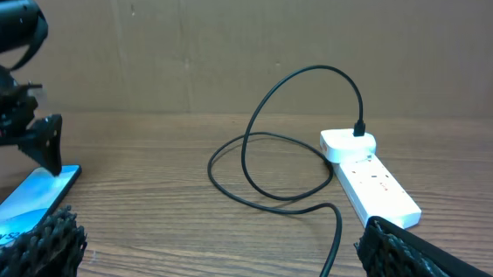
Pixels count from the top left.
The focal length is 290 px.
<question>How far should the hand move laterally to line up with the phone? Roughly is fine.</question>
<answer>26 centimeters to the left</answer>
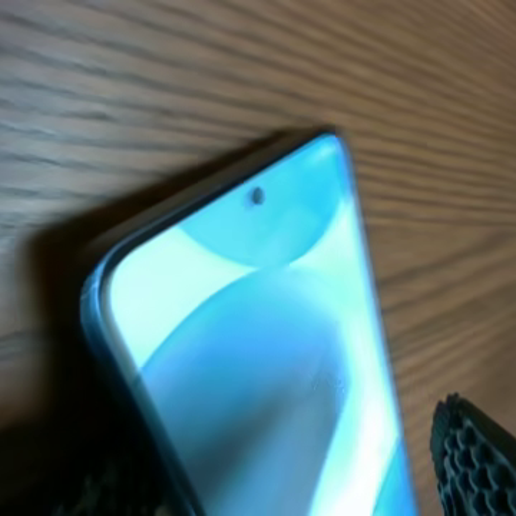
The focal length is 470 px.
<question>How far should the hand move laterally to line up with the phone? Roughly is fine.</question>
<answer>1 centimeter to the left</answer>
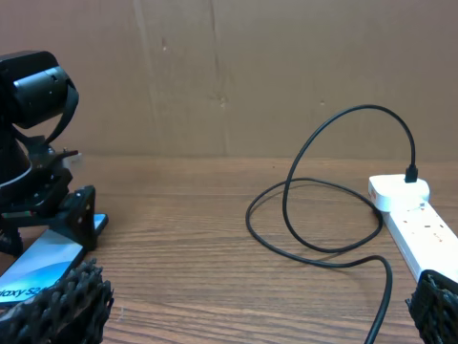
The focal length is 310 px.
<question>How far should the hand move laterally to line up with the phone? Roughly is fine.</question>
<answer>26 centimeters to the left</answer>
